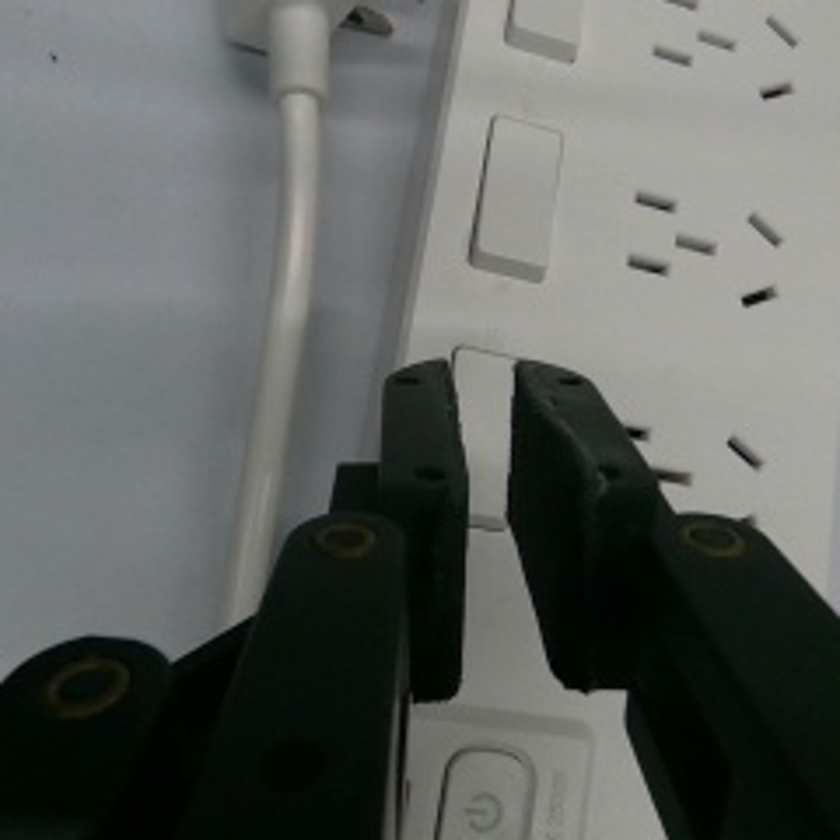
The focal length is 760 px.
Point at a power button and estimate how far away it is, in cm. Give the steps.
Location: (488, 778)
Edges: (446, 794), (530, 794)
Size in pixels = 530 - 446 = 84 px
True size ≈ 1.3 cm
Distance = focal length * true size / size in pixels = 760 * 1.3 / 84 = 11.8 cm
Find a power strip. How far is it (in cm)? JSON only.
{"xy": [628, 229], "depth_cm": 13.8}
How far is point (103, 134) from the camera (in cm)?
14.5
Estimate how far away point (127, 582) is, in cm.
13.6
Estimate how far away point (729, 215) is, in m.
0.143
